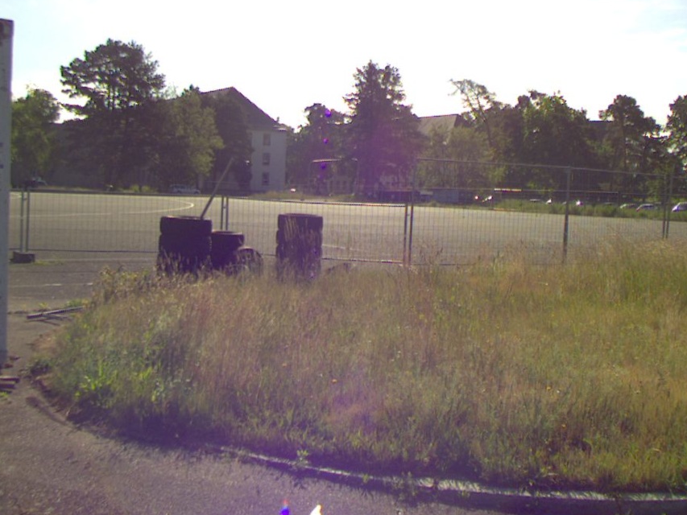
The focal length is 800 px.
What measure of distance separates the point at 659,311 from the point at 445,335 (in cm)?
311

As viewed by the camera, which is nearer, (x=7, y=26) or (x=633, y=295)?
(x=7, y=26)

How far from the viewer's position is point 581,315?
8216 mm

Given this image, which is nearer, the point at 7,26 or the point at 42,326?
the point at 7,26

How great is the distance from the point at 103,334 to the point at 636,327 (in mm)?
4481

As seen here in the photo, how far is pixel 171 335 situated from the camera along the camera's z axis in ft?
19.2

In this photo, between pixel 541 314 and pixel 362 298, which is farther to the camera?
pixel 362 298

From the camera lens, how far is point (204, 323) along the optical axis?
593 cm

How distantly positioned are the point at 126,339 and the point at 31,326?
1933 mm

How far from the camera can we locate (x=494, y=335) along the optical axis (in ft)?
20.5

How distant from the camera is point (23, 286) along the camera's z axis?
33.4 ft

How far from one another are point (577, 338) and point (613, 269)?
420 cm

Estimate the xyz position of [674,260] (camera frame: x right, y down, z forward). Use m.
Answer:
(4.39, 0.03, 10.84)

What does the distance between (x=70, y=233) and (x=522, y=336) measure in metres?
14.9

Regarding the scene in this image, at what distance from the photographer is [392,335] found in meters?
6.97

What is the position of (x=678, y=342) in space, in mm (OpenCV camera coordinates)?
(2852, 689, 6982)

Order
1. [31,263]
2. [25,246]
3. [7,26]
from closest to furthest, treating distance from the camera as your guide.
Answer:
[7,26], [31,263], [25,246]

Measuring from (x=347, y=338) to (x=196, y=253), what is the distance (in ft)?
13.0

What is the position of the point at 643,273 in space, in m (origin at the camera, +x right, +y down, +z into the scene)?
(3.94, 0.20, 10.76)

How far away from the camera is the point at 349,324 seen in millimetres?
7419

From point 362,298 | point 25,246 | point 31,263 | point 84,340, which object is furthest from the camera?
point 25,246

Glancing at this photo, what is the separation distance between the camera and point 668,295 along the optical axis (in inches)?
350

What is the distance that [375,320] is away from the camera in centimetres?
756
